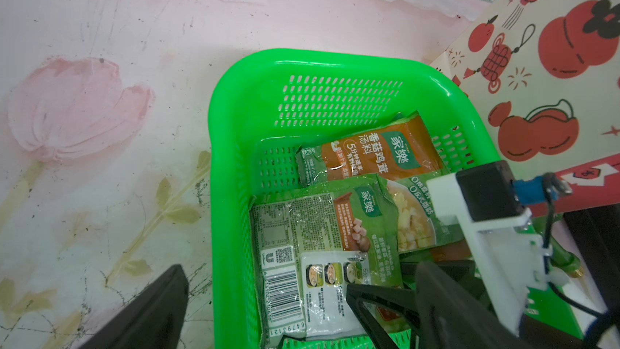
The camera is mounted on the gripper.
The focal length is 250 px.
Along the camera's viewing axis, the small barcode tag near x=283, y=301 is 20.8 cm out.
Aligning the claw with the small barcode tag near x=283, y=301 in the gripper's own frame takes 1.6 cm left and 12.2 cm down.
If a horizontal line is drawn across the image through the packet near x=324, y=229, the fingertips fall below it.
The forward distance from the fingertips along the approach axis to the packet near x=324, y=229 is 10.7 cm.
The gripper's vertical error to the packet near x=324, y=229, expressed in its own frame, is 8.8 cm down.
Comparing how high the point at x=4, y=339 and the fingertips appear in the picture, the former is lower.
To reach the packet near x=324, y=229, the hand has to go right.
